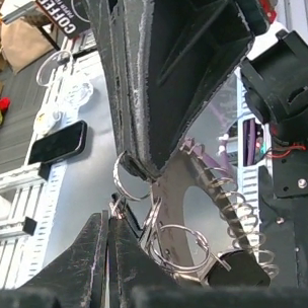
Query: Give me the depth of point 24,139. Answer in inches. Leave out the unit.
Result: 92.8
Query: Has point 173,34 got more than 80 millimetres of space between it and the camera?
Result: yes
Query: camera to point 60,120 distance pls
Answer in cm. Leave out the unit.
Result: 83.2
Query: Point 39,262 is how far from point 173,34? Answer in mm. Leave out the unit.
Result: 565
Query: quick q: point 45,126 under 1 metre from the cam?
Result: yes
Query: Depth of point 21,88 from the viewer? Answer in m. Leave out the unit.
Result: 2.738
